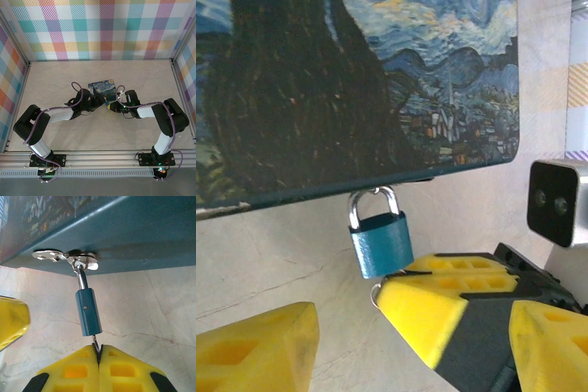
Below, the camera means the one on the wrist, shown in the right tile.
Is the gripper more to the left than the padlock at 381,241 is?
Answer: no
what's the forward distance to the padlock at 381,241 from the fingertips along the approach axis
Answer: 4.4 cm
